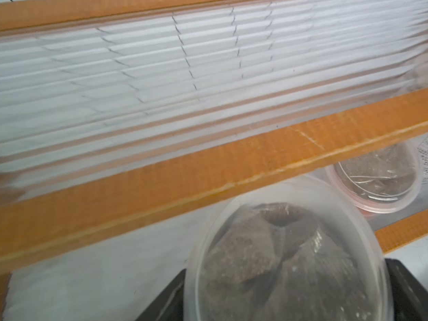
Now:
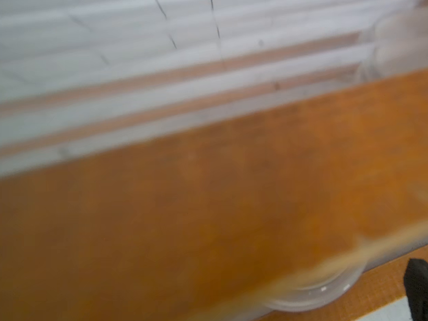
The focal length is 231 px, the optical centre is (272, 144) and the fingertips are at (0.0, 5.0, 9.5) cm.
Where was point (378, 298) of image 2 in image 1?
[421, 230]
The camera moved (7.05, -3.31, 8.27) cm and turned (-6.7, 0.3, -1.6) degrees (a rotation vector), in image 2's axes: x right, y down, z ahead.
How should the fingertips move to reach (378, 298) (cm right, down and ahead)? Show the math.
Match in image 1: (421, 230)
Lens distortion: small
Corrected for the turn = (421, 230) rotated by (6.7, -0.3, 1.6) degrees = (412, 204)
Disparity in y = 204 - 298 = -94 px
Pixels from centre = 204 - 144 = 60 px
Depth = (focal length × move down - pixels from centre × move ahead) / disparity = (231 × (-3.31) - 60 × 8.27) / (-94) = (-764.61 - 496.2) / (-94) = -1260.81 / (-94) = 13.4 cm
Right of the camera ≈ 6.1 cm
Down from the camera ≈ 8.4 cm
Offset = (right, down, depth) - fingertips = (6.1, 8.4, 13.4) - (0.0, 5.0, 9.5) = (6.1, 3.4, 3.9) cm
Between the fingers? no
